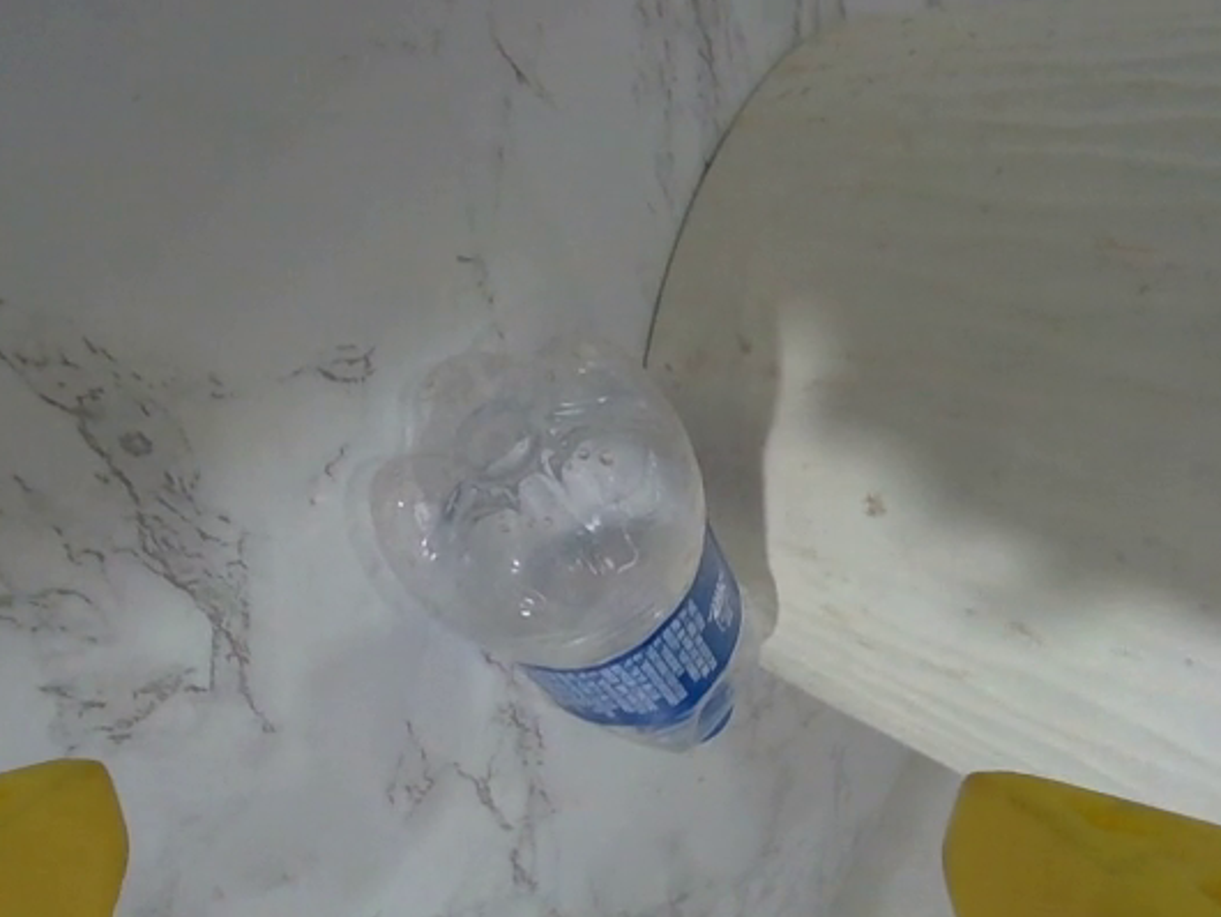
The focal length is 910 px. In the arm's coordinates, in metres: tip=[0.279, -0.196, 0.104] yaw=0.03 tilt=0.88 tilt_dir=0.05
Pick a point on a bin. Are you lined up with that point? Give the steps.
Bin: at (989, 397)
Going straight down, the gripper lands at: (98, 533)
Gap right in the image ≈ 0.148 m
Gap up in the image ≈ 0.006 m
Image right, in the arm's axes = (cos(yaw), sin(yaw)) = (cos(0.03), sin(0.03)) = (1.000, 0.030)
Image up, in the arm's axes = (-sin(yaw), cos(yaw)) = (-0.030, 1.000)
Move = gap right * image right + gap up * image up = 0.148 * (1.000, 0.030) + 0.006 * (-0.030, 1.000) = (0.148, 0.010) m
New position = tip + move = (0.279, -0.196) + (0.148, 0.010) = (0.427, -0.186) m
Length of the move = sqrt(0.148^2 + 0.010^2) = 0.148 m
Lined up (within 0.02 m)? 0.148 >= 0.02, so no
